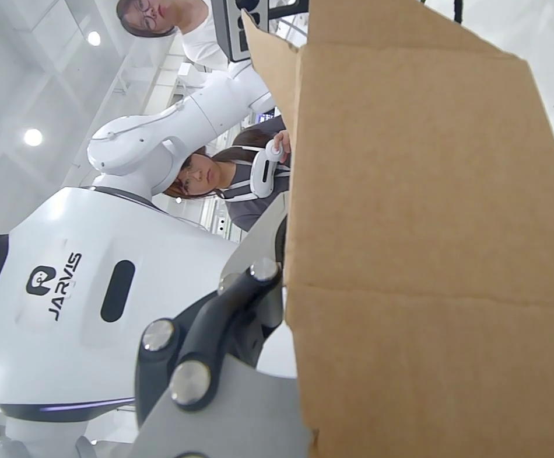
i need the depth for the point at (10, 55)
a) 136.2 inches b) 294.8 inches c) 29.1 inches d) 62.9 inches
a) 136.2 inches
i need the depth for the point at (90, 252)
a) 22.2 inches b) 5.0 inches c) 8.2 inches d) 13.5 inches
d) 13.5 inches
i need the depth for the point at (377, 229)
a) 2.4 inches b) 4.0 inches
a) 2.4 inches
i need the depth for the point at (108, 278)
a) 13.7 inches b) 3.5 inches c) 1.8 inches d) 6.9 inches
a) 13.7 inches
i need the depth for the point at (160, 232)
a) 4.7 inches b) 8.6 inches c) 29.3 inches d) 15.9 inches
d) 15.9 inches
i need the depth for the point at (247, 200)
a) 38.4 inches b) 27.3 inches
a) 38.4 inches
